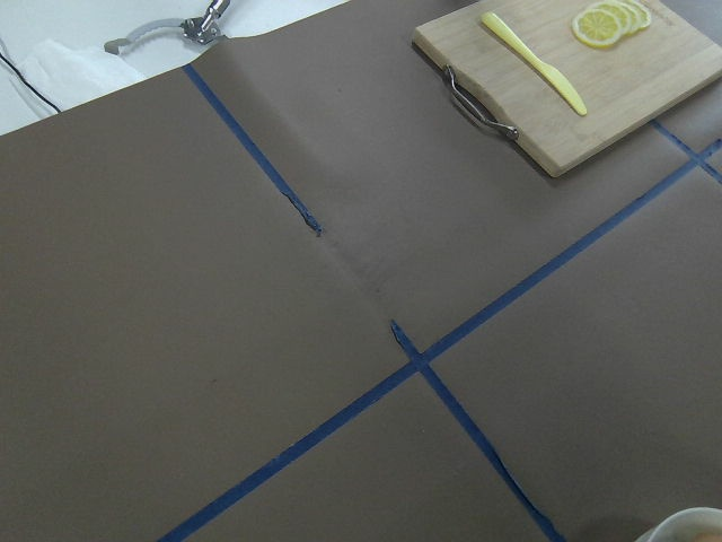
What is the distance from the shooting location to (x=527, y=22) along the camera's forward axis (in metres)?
0.622

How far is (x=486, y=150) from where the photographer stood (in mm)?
546

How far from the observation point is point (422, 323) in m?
0.447

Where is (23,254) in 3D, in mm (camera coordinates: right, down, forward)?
(-283, -16, 437)

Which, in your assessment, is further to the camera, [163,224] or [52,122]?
[52,122]

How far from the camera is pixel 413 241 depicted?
1.590 ft

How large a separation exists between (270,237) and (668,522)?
372 millimetres

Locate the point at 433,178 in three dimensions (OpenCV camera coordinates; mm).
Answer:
(72, -94, 521)

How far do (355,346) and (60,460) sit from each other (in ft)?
0.751

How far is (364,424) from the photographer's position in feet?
1.324

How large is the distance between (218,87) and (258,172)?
118 mm

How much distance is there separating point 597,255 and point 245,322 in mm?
332

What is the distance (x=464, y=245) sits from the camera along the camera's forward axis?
48.9cm

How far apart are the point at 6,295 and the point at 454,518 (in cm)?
38.9

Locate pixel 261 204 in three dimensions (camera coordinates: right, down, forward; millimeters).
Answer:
(-93, -64, 485)

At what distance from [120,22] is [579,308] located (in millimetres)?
633

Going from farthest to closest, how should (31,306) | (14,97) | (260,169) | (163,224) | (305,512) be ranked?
(14,97) → (260,169) → (163,224) → (31,306) → (305,512)

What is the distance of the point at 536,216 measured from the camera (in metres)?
0.513

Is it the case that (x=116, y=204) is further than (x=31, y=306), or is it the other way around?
(x=116, y=204)

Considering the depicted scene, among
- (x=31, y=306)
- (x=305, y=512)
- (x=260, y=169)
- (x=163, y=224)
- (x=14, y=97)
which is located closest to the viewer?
(x=305, y=512)

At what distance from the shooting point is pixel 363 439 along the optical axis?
15.67 inches

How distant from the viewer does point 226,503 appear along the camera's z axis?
368 millimetres

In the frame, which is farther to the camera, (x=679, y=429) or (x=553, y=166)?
(x=553, y=166)
